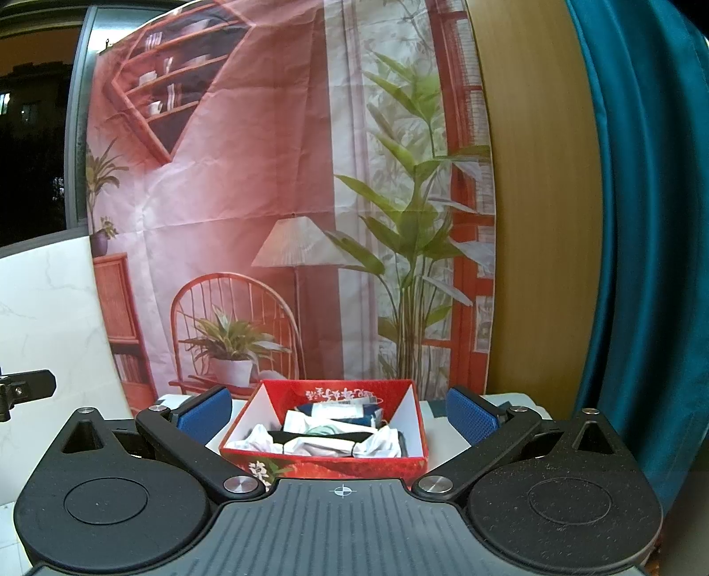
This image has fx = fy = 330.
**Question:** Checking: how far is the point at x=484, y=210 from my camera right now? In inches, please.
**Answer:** 29.1 inches

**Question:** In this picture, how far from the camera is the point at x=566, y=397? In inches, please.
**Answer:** 31.2 inches

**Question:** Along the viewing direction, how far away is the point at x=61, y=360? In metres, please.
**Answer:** 0.974 metres

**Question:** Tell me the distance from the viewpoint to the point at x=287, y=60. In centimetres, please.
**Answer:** 67.3 centimetres

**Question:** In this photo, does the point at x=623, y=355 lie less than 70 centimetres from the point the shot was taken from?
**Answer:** yes

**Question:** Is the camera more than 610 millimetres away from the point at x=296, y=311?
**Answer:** yes

